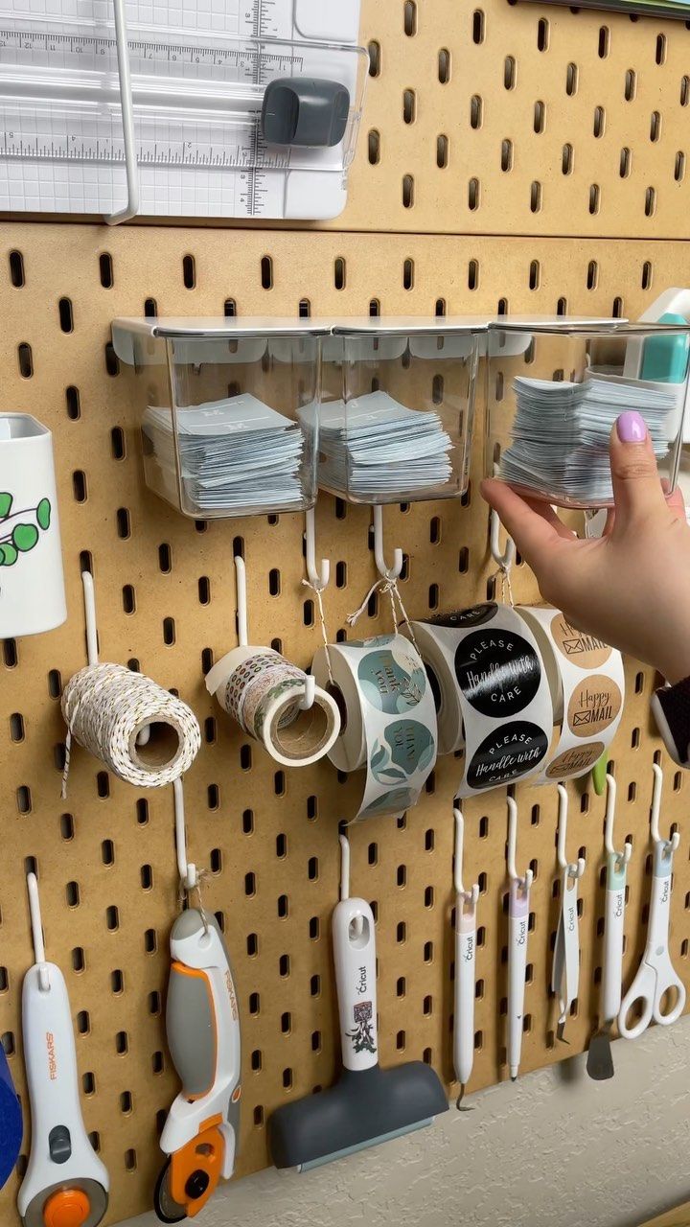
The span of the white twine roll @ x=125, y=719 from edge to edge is 6.4 centimetres.
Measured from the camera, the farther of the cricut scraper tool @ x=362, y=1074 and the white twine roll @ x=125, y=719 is the cricut scraper tool.
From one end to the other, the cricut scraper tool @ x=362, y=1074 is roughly 17.1 centimetres.
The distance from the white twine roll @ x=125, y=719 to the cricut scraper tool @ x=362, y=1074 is 29.4 centimetres.
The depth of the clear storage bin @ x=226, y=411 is 66.5 centimetres.
